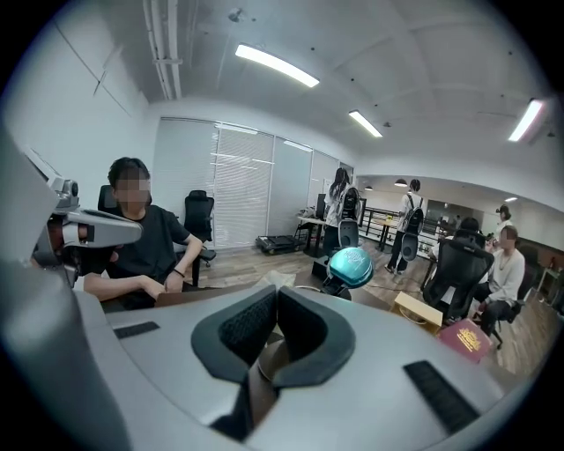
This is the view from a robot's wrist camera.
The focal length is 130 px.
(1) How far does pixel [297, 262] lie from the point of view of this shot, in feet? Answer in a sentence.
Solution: From the lens, pixel [297, 262] is about 7.5 feet away.
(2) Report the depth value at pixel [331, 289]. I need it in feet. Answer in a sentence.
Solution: The scene depth at pixel [331, 289] is 0.7 feet.
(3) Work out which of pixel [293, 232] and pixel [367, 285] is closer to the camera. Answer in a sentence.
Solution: Weighing pixel [293, 232] against pixel [367, 285] for camera distance, the nearer is pixel [367, 285].
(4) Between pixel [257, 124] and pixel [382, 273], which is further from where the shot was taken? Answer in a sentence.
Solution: Measured from the camera, the farther of pixel [382, 273] and pixel [257, 124] is pixel [257, 124].
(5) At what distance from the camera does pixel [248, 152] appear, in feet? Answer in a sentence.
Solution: From the viewpoint of this photo, pixel [248, 152] is 7.8 feet away.
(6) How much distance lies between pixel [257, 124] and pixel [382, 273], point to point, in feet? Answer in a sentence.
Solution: The straight-line distance between pixel [257, 124] and pixel [382, 273] is 12.1 feet.
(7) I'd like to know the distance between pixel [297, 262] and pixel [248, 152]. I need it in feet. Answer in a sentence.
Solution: The direct distance between pixel [297, 262] and pixel [248, 152] works out to 7.4 feet.
